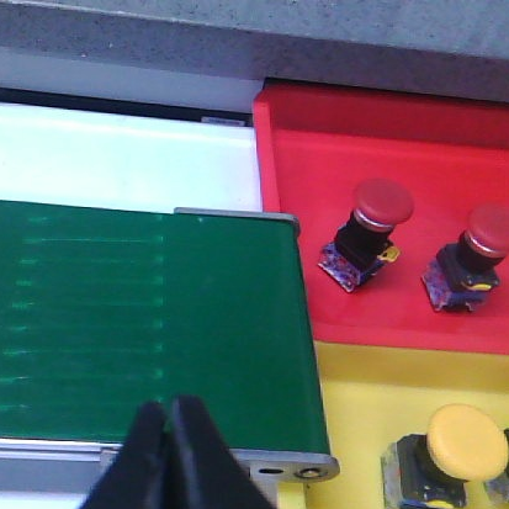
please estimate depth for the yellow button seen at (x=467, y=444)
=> 11.3 inches
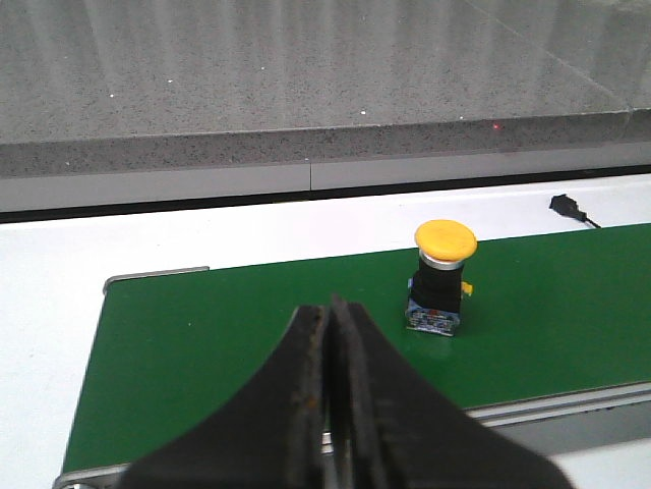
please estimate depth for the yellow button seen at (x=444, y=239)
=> 12.4 inches
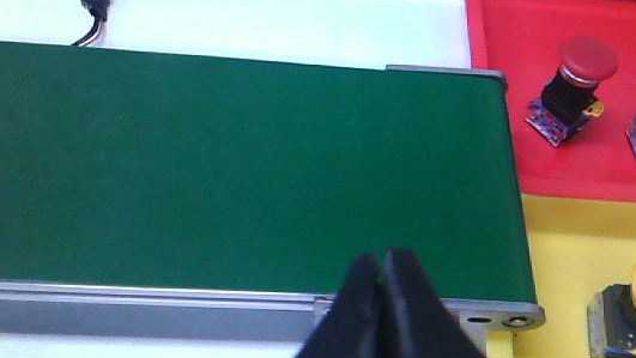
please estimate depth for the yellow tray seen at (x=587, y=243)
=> 15.2 inches
